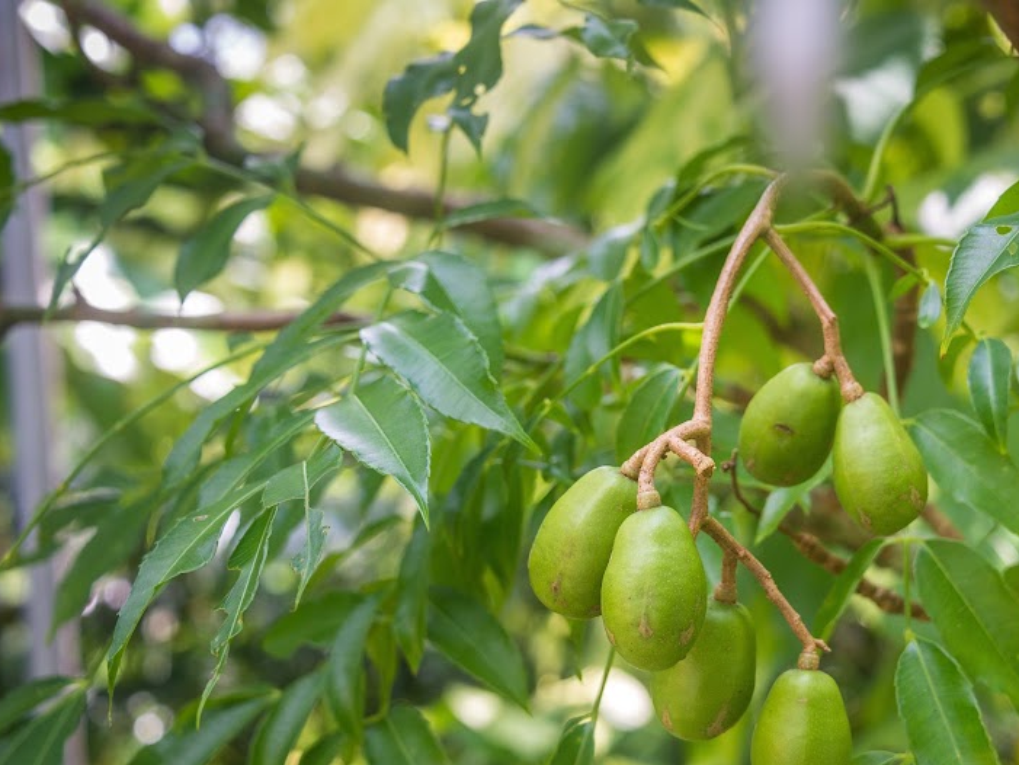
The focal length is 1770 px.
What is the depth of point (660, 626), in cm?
58.6
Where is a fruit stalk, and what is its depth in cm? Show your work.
Position in the image: (766, 585)
Endpoints: (710, 518), (820, 652)
Apparent span = √((820 − 710)² + (652 − 518)²) = 173 px
Real span ≈ 6.2 cm
Distance = focal length × real span / apparent span = 1770 × 6.2 / 173 = 63.4 cm
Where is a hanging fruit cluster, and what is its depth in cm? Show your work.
Position in the image: (667, 569)
Endpoints: (698, 739), (781, 181)
Apparent span = √((781 − 698)² + (739 − 181)²) = 564 px
Real span ≈ 20.2 cm
Distance = focal length × real span / apparent span = 1770 × 20.2 / 564 = 63.4 cm
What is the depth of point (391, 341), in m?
0.662
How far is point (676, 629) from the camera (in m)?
0.590
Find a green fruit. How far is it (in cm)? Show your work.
Position in the image: (654, 589)
Endpoints: (651, 671), (656, 506)
Apparent span = √((656 − 651)² + (671 − 506)²) = 165 px
Real span ≈ 5.5 cm
Distance = focal length × real span / apparent span = 1770 × 5.5 / 165 = 59.0 cm
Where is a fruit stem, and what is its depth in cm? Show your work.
Position in the image: (822, 314)
Endpoints: (772, 227), (856, 397)
Apparent span = √((856 − 772)² + (397 − 227)²) = 190 px
Real span ≈ 7.0 cm
Distance = focal length × real span / apparent span = 1770 × 7.0 / 190 = 65.2 cm
